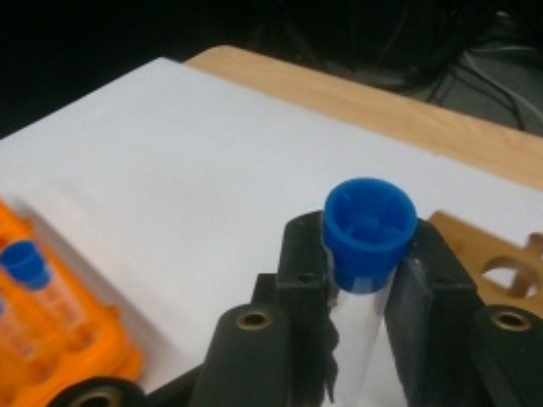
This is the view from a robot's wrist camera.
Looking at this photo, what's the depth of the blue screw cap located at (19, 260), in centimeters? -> 18.6
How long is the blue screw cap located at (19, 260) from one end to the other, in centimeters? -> 2.2
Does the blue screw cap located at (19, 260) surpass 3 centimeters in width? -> no
